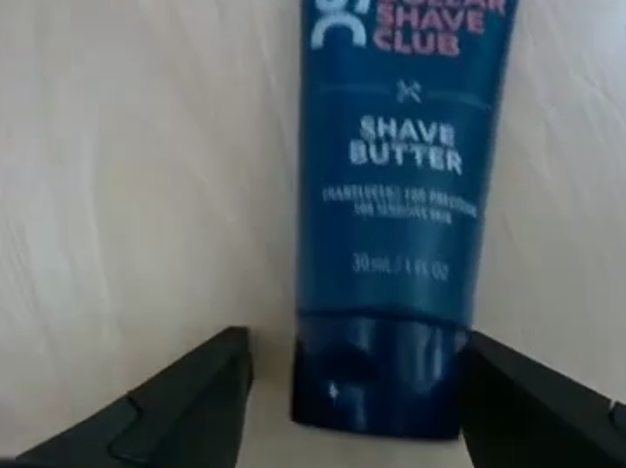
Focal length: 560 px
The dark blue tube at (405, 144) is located 4 cm from the end effector's fingertips.
